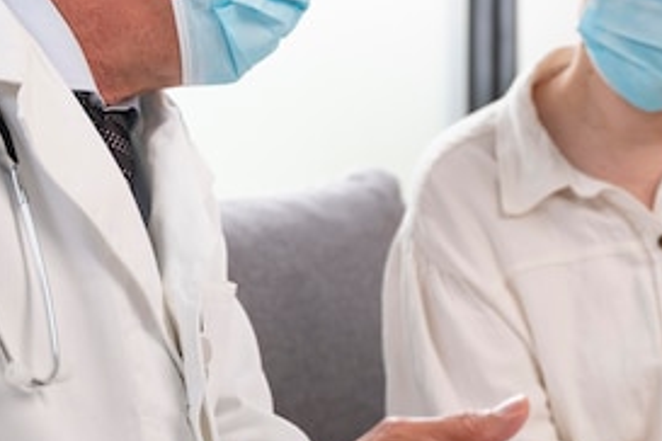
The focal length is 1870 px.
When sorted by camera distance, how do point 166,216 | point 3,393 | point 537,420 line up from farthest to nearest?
point 537,420 > point 166,216 > point 3,393

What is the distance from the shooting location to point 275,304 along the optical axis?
222 cm

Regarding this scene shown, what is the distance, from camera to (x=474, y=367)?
1880mm

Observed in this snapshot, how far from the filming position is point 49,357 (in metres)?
1.34

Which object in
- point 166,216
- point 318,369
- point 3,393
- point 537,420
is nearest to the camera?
point 3,393

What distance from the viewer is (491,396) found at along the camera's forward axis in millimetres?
1872

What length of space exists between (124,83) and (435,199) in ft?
1.66

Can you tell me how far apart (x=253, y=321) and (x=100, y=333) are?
798mm

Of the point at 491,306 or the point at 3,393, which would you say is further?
the point at 491,306

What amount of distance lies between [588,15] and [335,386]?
0.59 meters

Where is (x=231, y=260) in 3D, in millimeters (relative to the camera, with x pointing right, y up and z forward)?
(-117, -47, 2195)

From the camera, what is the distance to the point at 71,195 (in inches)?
54.6

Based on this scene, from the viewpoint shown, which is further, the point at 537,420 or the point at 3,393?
the point at 537,420

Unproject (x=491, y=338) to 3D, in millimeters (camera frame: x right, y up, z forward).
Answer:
(163, -120, 1905)

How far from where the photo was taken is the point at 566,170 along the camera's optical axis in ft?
6.36

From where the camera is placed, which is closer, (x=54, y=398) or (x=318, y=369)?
(x=54, y=398)

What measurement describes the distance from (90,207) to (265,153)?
2260 millimetres

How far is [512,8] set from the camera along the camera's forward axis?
4097 millimetres

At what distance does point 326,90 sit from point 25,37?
7.77 feet

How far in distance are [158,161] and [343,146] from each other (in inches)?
86.4

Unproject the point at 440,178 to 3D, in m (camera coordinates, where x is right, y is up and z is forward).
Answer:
(0.12, 0.04, 1.98)

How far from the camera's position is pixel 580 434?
6.24 ft

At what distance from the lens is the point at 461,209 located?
1.95 meters
